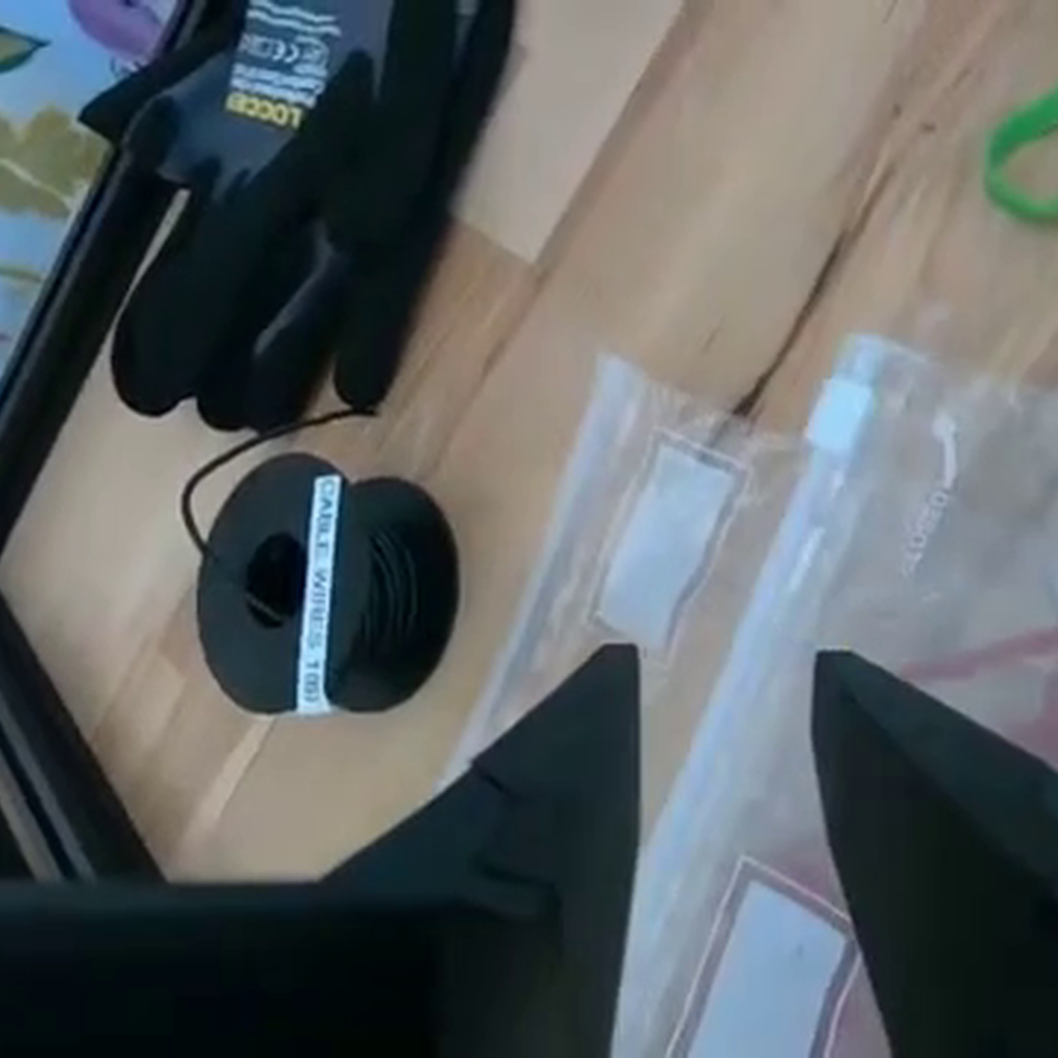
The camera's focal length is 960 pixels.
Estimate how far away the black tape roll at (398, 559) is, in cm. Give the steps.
Physical span ~ 7.0 cm
Opposite edges: (201, 583), (456, 583)
Span in pixels = 456 - 201 = 255 px
Depth = focal length * physical span / span in pixels = 960 * 7.0 / 255 = 26.4 cm
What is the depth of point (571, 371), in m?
0.248
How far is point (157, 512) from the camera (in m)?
0.337
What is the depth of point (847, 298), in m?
0.210
